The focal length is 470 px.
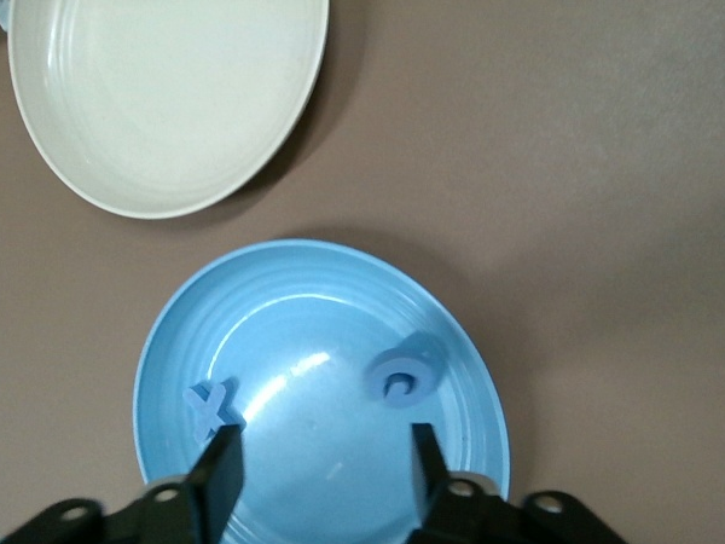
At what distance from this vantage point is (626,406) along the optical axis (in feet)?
0.69

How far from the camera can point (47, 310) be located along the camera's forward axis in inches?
11.96

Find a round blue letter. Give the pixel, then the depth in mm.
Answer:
(402,377), 228 mm

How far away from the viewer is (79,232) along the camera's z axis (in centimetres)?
29.2

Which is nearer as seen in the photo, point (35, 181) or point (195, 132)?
point (195, 132)

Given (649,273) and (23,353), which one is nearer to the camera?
(649,273)

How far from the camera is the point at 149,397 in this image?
254 mm

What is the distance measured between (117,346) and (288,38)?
0.21 m

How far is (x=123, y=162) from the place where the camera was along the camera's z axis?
0.27m

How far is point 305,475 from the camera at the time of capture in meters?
0.25

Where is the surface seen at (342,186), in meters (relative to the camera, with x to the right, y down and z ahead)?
(-0.010, -0.044, 0.240)

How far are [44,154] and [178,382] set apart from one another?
0.491ft

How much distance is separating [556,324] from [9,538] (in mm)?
205

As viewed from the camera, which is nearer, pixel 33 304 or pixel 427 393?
pixel 427 393

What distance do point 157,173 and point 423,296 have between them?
0.552 ft

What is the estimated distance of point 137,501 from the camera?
11.1 cm

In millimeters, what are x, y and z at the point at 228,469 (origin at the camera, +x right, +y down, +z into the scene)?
(-40, 60, 140)

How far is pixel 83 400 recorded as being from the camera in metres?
0.30
